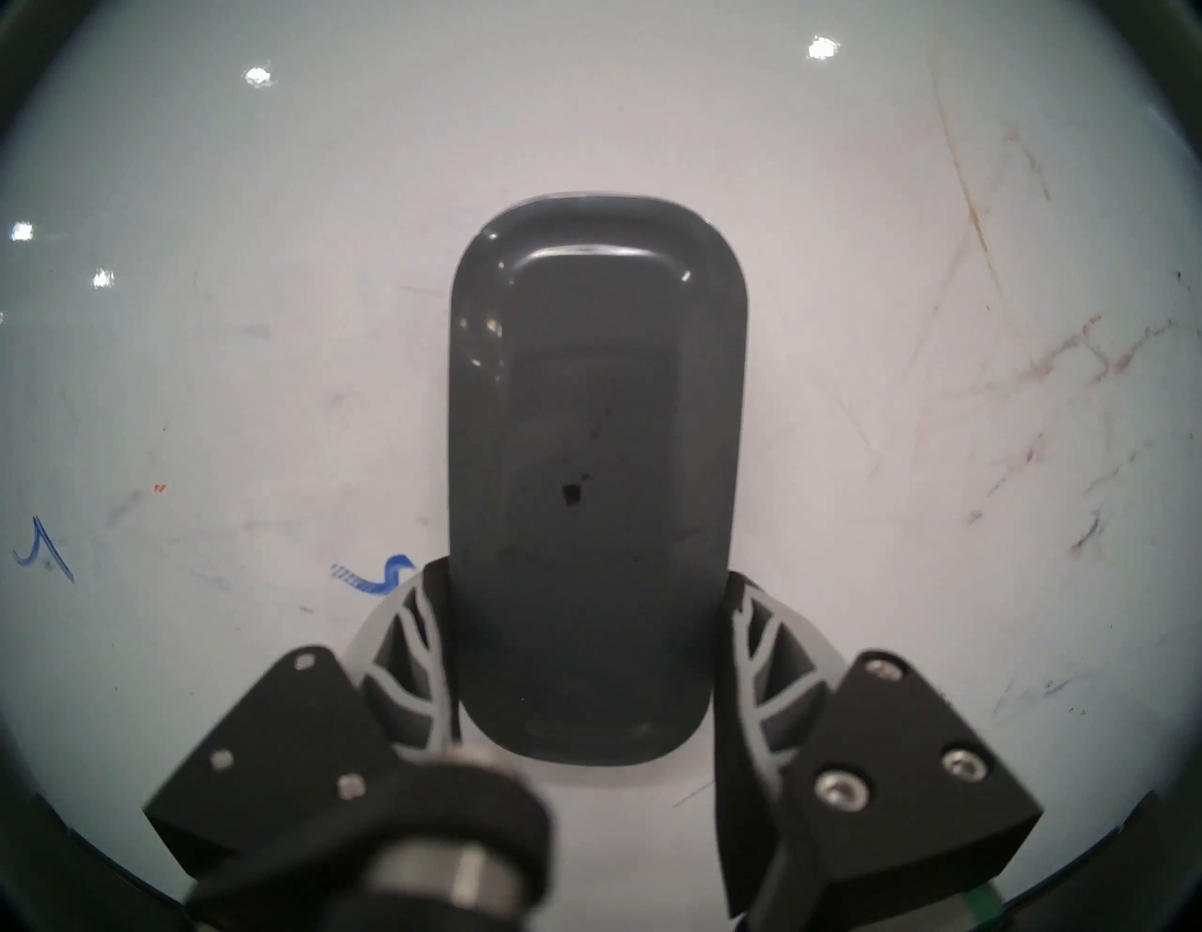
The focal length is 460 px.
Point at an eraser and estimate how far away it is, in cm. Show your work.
Location: (595, 469)
Opposite edges: (448, 475), (736, 485)
Size in pixels = √((736 - 448)² + (485 - 475)²) = 288 px
Actual size ≈ 6.2 cm
Depth = focal length × actual size / size in pixels = 460 × 6.2 / 288 = 9.9 cm
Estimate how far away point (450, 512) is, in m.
0.098
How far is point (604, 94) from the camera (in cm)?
9.9
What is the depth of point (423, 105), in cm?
9.8
